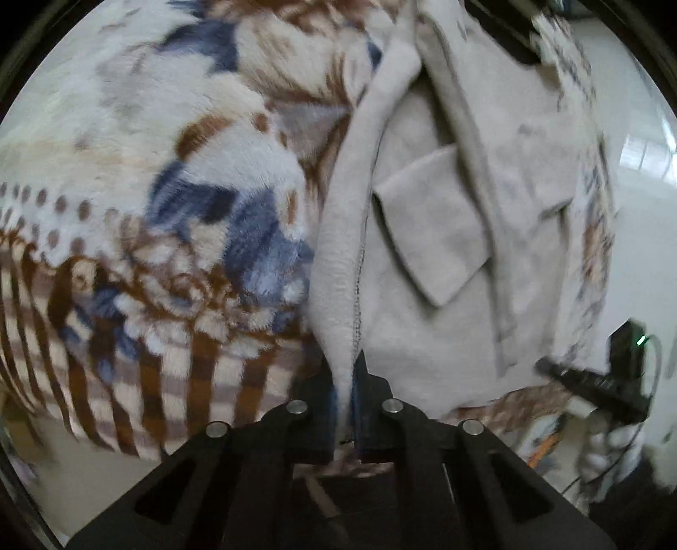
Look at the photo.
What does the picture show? A wrist or gripper camera looks down as dark jaws hold the edge of a pale beige garment lying on a patterned blanket, with another black gripper device at the right.
I want the one farther from the camera, the spot at pixel (154,184) or the spot at pixel (392,109). Reply in plain English. Ranking the spot at pixel (154,184) and the spot at pixel (392,109) by depth, the farther comes out as the spot at pixel (392,109).
The pale beige fleece garment seen at (444,237): less than 3.7 in from camera? Reply YES or NO. NO.
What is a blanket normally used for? Keeping warm
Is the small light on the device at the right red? No, the small light is green.
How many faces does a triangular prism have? Five faces
What distance is the patterned fleece blanket seen at (178,237) from the camera at? Reply in plain English. The patterned fleece blanket seen at (178,237) sits 4.2 in from the camera.
